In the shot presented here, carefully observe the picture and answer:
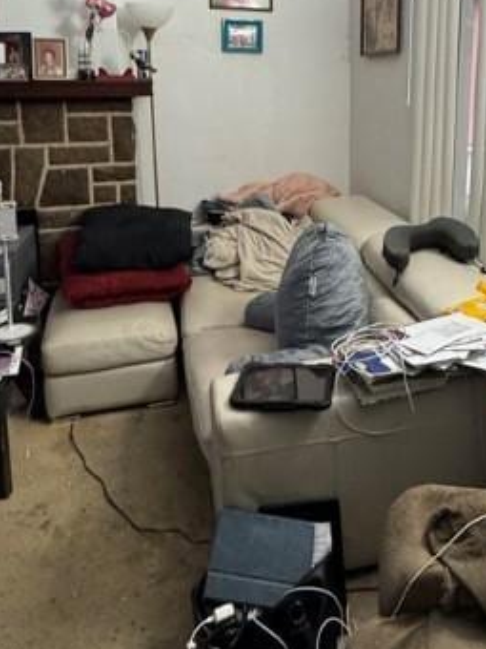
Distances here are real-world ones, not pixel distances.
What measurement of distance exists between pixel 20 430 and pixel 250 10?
2.39 meters

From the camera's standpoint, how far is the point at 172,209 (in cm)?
318

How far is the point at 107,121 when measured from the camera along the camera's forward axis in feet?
9.69

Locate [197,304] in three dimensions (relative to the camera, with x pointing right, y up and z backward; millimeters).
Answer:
(-194, 123, -2666)

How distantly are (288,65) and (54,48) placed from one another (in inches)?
51.5

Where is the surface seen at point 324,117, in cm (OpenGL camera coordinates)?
(50, 129, -339)

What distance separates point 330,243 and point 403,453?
63 centimetres

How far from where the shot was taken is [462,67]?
2166 mm

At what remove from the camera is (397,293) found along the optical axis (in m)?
2.22

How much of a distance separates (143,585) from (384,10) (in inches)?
105

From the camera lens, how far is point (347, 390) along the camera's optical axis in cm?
167

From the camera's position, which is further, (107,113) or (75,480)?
(107,113)

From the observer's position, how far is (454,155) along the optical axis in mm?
2347

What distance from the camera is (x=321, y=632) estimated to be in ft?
4.93

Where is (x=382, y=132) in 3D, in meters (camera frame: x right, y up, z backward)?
(0.78, 1.07, -3.04)

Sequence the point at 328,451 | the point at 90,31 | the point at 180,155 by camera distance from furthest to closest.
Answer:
1. the point at 180,155
2. the point at 90,31
3. the point at 328,451

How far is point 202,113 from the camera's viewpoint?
3.24 metres

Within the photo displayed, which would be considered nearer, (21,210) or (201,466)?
(201,466)

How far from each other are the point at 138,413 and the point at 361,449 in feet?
3.97

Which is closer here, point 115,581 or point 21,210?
point 115,581

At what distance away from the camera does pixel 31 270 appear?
9.97ft

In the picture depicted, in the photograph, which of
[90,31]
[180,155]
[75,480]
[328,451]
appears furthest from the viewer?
[180,155]

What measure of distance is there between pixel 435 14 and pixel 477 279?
1184mm
